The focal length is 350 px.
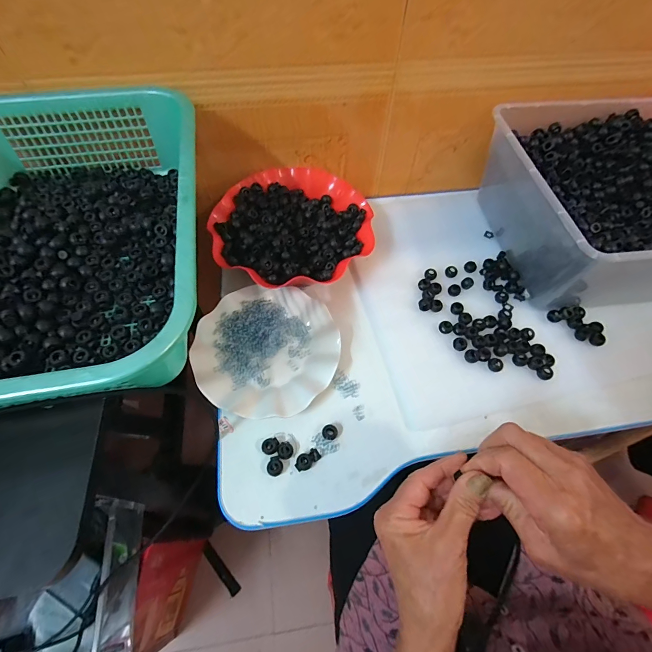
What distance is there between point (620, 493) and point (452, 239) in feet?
3.305

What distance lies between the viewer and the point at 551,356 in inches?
17.45

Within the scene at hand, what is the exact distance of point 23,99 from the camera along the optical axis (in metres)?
0.403

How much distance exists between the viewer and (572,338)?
46.7 cm

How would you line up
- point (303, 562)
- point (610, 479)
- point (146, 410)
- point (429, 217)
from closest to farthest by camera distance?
point (146, 410)
point (429, 217)
point (303, 562)
point (610, 479)

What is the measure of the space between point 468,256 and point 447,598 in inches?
17.49

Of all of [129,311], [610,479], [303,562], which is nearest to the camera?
[129,311]

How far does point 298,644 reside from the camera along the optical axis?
0.821 metres

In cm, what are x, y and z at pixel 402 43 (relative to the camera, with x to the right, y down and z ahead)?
(9.6, -35.4, 43.2)

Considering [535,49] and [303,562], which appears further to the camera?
[303,562]

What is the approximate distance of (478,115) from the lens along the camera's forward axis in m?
0.530

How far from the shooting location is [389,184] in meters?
0.613

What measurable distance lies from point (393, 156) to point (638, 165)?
0.371m

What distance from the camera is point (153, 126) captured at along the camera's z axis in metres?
0.443

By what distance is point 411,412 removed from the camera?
42.1 centimetres

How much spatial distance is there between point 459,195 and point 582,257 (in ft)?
0.986

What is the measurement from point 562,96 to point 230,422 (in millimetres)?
687

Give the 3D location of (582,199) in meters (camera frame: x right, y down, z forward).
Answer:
(0.385, -0.189, 0.518)

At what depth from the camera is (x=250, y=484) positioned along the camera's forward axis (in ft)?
1.245

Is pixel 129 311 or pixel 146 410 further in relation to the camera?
pixel 146 410

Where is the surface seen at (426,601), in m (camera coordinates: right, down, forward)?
(0.069, 0.190, 0.238)

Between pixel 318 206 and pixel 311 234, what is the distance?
65 millimetres
